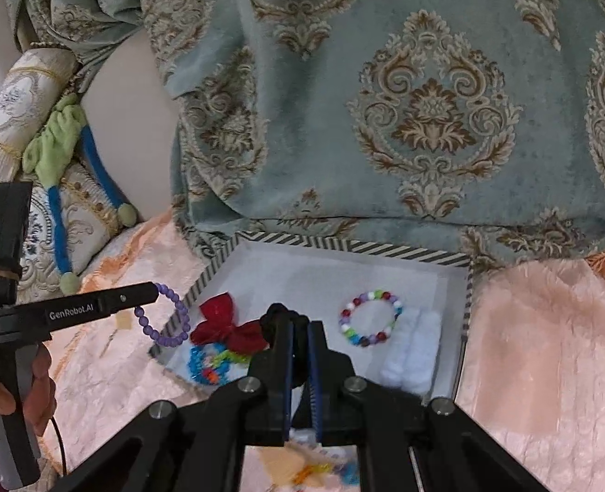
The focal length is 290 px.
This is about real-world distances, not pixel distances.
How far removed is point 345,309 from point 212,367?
16.3cm

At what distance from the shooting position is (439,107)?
0.272m

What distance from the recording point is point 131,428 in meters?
0.047

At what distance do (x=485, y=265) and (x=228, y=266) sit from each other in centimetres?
34.2

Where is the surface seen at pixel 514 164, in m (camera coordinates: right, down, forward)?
(0.245, -0.096, 0.250)

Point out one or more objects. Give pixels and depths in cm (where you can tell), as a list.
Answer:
- blue beaded bracelet (204,362)
- curtain (424,100): 27.9 cm
- red bow (227,325): 31.3 cm
- purple bead bracelet (164,318)
- multicolored bead bracelet (371,318)

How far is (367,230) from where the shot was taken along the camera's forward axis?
35.6 cm

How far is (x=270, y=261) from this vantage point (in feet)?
1.298

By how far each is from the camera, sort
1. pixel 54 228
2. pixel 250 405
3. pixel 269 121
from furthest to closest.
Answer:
pixel 54 228
pixel 269 121
pixel 250 405

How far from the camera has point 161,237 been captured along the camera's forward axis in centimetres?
55.3

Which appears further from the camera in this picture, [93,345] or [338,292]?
[93,345]

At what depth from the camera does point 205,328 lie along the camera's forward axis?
31.2 cm

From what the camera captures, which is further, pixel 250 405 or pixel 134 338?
pixel 134 338

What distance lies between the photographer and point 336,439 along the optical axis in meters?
0.060

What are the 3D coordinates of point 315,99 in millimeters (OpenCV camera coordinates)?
(18, -195, 341)

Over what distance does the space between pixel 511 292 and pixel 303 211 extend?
0.293 metres

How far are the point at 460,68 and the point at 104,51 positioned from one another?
2.877 feet

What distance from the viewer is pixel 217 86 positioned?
1.210ft
